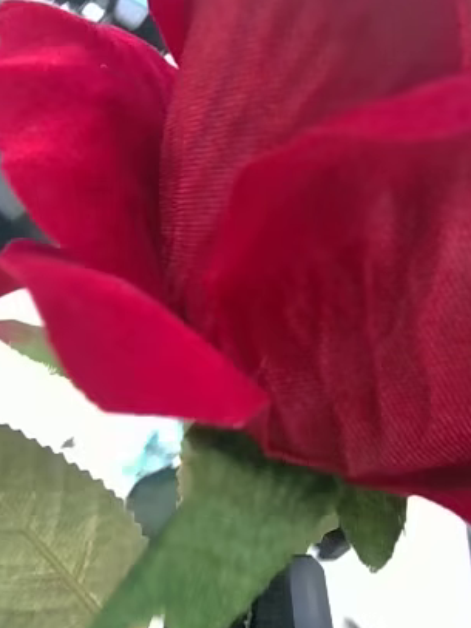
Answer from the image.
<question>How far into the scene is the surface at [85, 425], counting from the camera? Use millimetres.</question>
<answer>646 mm.</answer>
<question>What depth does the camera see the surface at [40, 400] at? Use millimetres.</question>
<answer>642 mm.</answer>
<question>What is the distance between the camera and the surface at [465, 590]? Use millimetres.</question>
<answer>755 mm.</answer>
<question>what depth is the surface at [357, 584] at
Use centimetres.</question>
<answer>66 cm.</answer>
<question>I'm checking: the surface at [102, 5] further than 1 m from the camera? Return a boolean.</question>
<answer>True</answer>
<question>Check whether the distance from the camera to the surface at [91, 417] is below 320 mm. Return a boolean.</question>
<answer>False</answer>
